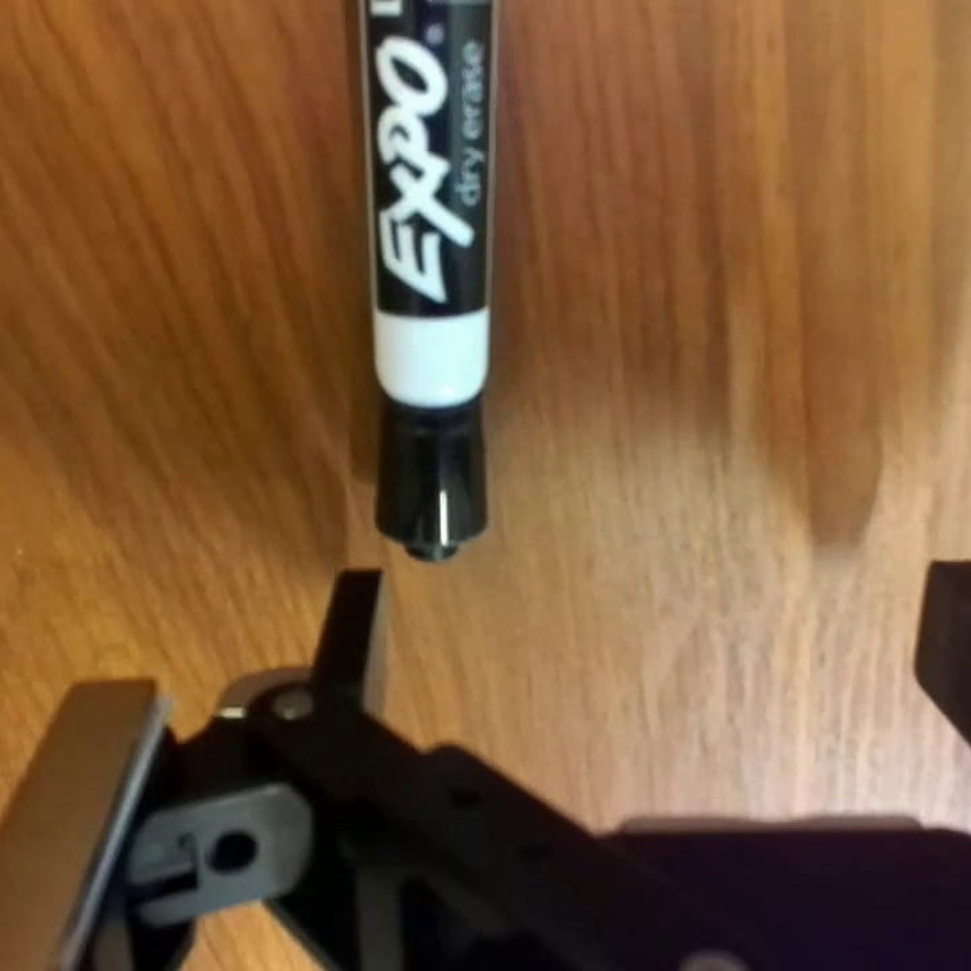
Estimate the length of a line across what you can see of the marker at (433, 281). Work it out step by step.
Physical span ≈ 1.7 cm
Edge pixels: (372, 281), (490, 281)
Apparent span = 490 - 372 = 118 px
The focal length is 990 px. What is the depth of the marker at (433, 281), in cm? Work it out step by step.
Distance = focal length * physical span / apparent span = 990 * 1.7 / 118 = 14.3 cm
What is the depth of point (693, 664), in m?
0.19
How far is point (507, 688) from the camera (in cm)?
19.1
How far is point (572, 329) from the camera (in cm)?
16.0
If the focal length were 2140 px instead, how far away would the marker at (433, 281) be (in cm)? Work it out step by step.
Distance = focal length * physical span / apparent span = 2140 * 1.7 / 118 = 30.8 cm
